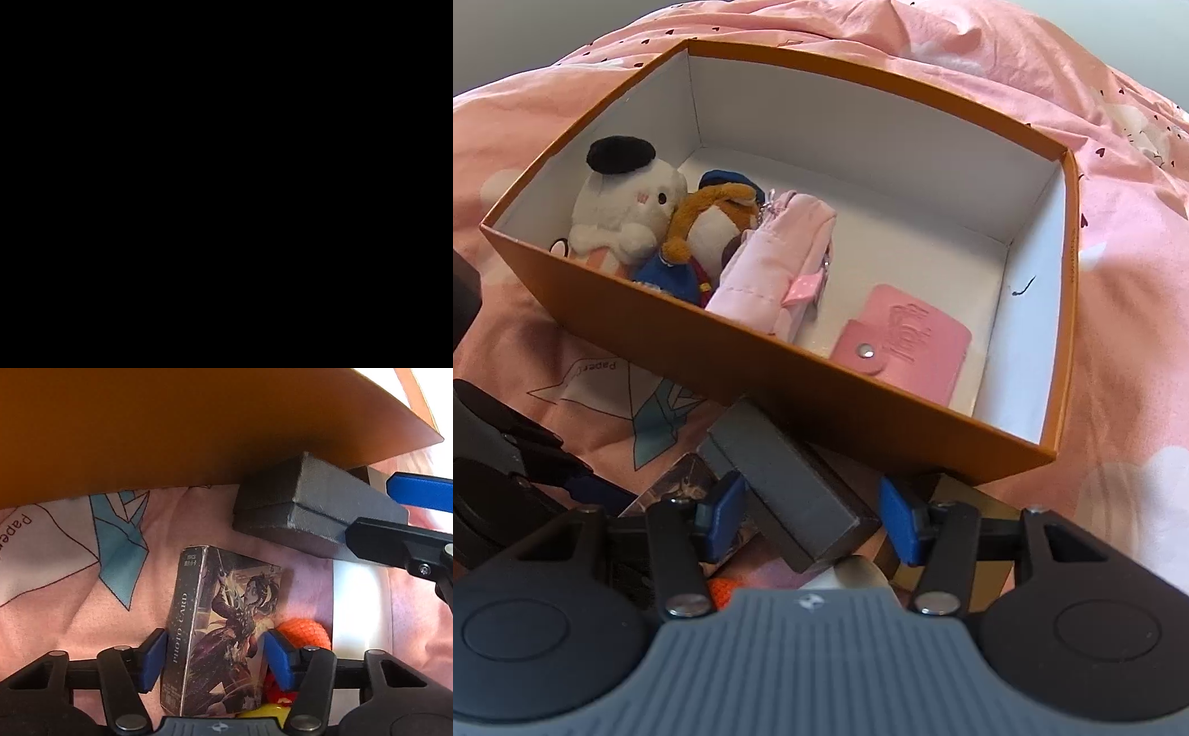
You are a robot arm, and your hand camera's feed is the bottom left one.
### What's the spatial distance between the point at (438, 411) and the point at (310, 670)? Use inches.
11.5 inches

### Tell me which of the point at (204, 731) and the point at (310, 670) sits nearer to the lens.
The point at (204, 731)

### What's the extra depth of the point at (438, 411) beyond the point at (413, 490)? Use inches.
2.9 inches

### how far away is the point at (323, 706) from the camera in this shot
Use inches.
2.5 inches

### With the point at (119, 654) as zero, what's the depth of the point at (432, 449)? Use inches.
5.1 inches

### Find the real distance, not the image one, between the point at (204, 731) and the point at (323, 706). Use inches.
1.2 inches

